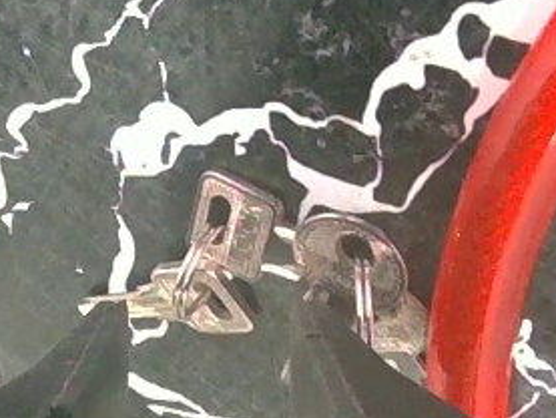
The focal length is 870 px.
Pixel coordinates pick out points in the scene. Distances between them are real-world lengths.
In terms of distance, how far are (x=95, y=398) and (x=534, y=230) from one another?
2.62 inches

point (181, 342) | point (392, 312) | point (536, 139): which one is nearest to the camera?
point (536, 139)

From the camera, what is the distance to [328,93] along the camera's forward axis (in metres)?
0.137

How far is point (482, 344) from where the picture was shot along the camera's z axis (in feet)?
0.461

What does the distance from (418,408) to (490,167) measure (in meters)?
0.044

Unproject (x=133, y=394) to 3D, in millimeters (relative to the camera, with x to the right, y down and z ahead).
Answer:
(-33, 42, 197)

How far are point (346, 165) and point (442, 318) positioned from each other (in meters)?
0.029

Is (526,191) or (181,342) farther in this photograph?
(181,342)

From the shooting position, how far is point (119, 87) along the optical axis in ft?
0.499

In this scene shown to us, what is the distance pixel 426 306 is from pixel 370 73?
4.3 centimetres

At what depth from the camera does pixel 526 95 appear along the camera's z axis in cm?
11.8

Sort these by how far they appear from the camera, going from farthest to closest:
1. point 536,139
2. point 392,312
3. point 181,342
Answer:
1. point 181,342
2. point 392,312
3. point 536,139

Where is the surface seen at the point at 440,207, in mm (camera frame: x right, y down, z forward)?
(25, 0, 140)

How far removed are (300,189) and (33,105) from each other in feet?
0.179

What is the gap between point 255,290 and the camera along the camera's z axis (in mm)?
165

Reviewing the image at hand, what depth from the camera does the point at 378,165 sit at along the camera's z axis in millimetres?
140

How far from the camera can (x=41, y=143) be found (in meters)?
0.167

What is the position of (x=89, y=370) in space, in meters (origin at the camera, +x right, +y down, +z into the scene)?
(-0.024, 0.020, 0.108)

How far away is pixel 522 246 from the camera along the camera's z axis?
0.427 ft

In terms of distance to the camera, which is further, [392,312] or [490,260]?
[392,312]

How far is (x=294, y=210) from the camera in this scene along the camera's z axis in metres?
0.151
